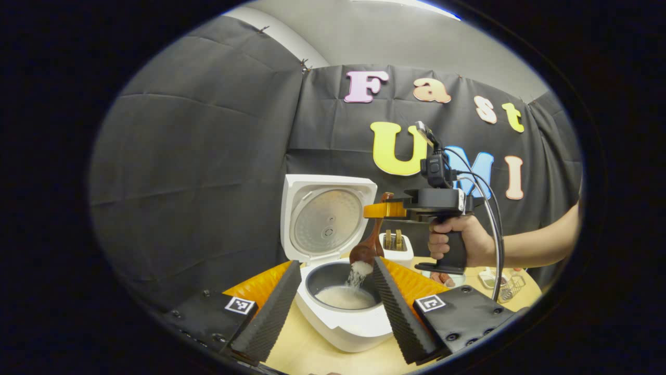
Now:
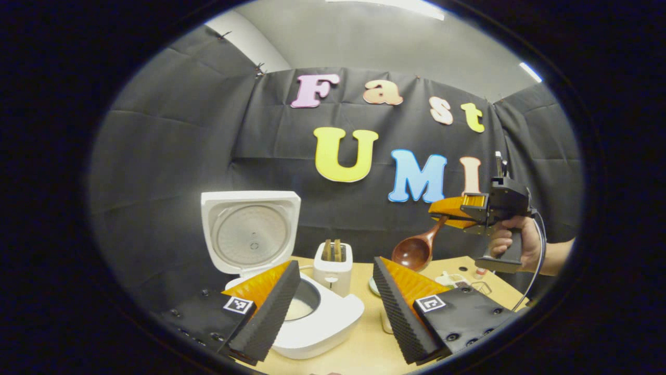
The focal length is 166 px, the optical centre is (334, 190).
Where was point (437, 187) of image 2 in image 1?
[485, 184]
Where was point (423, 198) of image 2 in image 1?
[472, 193]
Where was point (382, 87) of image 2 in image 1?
[429, 85]
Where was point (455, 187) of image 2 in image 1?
[501, 185]
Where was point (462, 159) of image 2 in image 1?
[506, 158]
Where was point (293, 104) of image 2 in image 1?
[346, 99]
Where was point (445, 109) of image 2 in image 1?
[489, 108]
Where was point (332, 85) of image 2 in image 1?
[382, 82]
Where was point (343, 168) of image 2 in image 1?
[400, 162]
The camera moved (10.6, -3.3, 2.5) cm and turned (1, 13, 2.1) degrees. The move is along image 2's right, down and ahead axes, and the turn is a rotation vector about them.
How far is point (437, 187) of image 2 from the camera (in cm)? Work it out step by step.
In image 1: (485, 184)
Lens distortion: too large to triangulate
Estimated depth ~ 83.9 cm
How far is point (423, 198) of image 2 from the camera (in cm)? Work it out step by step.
In image 1: (472, 193)
Lens distortion: too large to triangulate
Estimated depth ~ 85.5 cm
